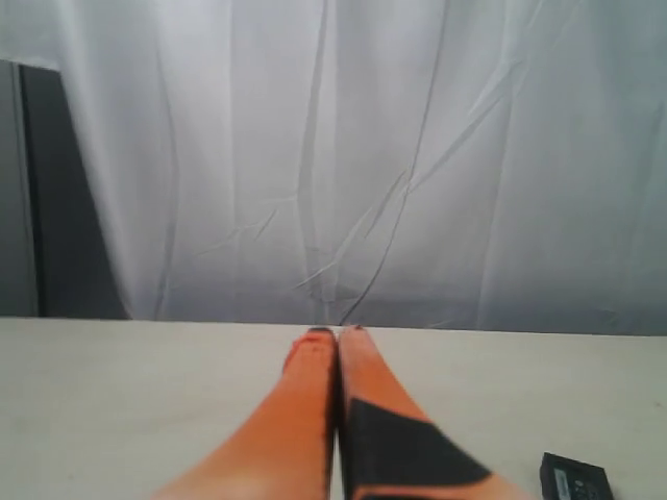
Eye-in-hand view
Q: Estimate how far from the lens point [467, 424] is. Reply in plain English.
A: About 54.8 cm from the camera.
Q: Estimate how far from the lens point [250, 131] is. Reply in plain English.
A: About 70.7 cm from the camera.
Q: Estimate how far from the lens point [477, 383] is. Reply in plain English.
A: About 62.7 cm from the camera.
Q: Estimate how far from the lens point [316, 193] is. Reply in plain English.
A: About 75.3 cm from the camera.
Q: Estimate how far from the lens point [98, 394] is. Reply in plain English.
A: About 52.9 cm from the camera.
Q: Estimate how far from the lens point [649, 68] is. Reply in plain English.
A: About 74.6 cm from the camera.
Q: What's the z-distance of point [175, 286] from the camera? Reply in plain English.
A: Approximately 75.6 cm.
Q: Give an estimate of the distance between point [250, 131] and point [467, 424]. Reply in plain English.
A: About 45.5 cm, straight-line.
